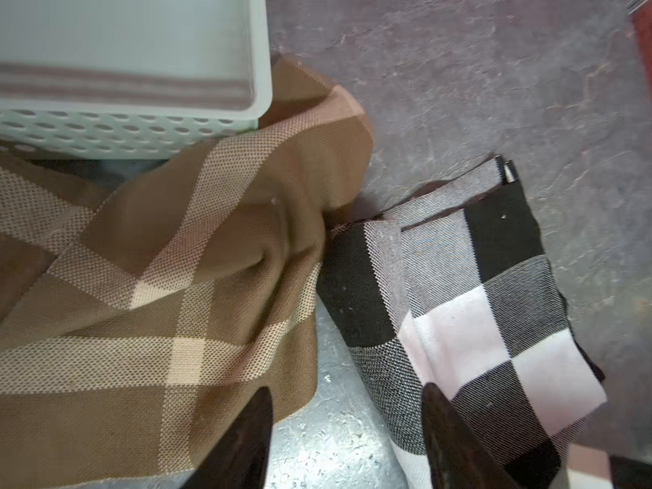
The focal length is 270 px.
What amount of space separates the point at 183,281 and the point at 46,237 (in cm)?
8.7

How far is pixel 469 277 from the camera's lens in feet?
0.917

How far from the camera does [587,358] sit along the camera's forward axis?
0.298 meters

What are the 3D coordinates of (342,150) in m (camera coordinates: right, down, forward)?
(0.014, -0.073, 0.227)

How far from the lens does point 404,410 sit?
201 mm

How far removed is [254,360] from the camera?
20.3 cm

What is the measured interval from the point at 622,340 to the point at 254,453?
0.461 metres

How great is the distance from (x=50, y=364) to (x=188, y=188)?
13.0 centimetres

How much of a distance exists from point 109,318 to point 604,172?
56.0 cm

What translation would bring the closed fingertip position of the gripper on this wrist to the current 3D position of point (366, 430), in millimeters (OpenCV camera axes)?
(29, 104, 146)

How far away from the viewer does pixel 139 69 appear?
243 millimetres

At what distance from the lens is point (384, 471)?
240 mm

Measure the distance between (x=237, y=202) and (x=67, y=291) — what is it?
4.48 inches

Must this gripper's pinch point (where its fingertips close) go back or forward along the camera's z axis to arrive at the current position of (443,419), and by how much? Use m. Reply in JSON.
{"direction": "back", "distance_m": 0.021}

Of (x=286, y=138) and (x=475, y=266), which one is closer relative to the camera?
(x=286, y=138)

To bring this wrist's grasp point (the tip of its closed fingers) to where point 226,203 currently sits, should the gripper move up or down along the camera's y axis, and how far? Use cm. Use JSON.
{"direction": "up", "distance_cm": 7.7}

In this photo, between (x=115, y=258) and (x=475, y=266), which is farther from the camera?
(x=475, y=266)

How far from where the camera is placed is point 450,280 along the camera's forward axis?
27.5cm

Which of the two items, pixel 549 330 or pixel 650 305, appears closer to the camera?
pixel 549 330

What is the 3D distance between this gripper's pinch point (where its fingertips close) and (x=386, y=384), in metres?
0.125

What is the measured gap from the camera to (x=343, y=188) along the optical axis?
0.763 ft

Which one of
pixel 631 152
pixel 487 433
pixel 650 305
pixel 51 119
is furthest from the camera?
pixel 631 152

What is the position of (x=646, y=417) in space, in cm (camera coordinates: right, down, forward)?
(39.5, 20.0, 30.6)

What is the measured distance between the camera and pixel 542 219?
312 mm

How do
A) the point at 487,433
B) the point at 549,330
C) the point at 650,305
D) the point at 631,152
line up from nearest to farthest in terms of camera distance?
1. the point at 487,433
2. the point at 549,330
3. the point at 650,305
4. the point at 631,152

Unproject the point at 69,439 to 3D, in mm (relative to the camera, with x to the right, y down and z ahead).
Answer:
(-161, 115, 188)

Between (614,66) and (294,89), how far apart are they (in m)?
0.492
